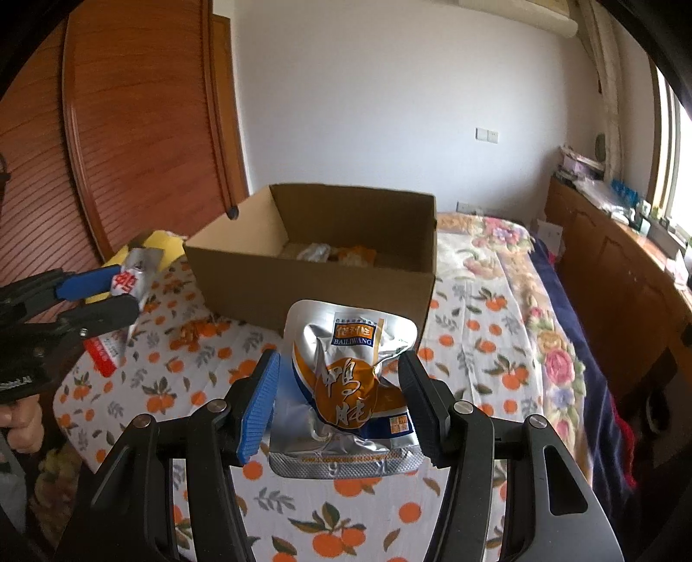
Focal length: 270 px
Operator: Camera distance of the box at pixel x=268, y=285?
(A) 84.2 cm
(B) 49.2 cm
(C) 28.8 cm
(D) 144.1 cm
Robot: (C)
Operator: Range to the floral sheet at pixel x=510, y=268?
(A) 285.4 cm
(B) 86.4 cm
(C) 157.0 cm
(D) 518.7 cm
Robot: (B)
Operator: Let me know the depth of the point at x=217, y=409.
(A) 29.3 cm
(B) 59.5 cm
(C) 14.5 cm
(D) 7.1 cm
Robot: (D)
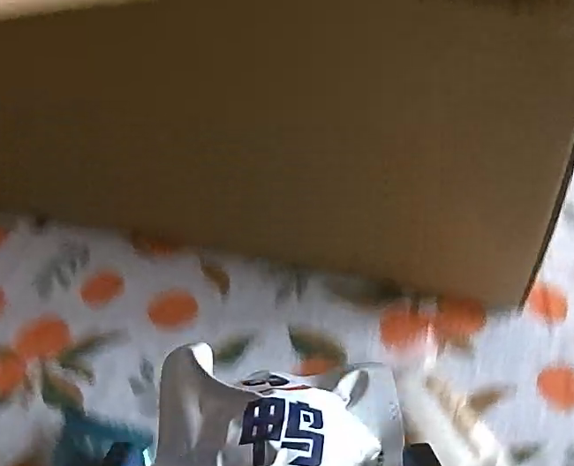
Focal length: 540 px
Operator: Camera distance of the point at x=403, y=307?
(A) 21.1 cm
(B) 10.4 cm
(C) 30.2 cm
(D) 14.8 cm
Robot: (A)
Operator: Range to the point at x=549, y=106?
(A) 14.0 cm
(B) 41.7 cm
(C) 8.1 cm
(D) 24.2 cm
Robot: (A)
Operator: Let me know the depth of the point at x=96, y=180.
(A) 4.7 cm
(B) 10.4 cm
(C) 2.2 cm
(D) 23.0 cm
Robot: (D)
